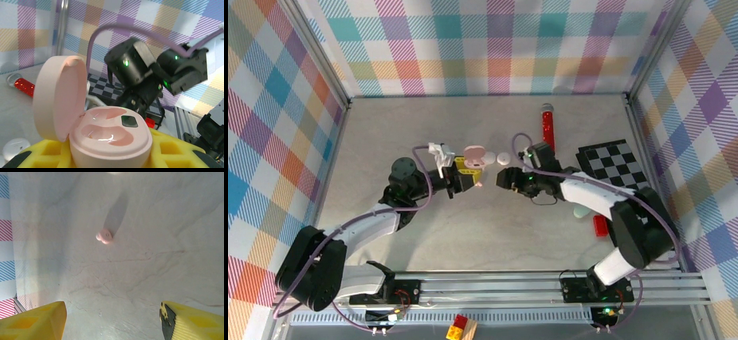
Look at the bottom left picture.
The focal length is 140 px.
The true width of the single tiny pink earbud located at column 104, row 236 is 18 millimetres.
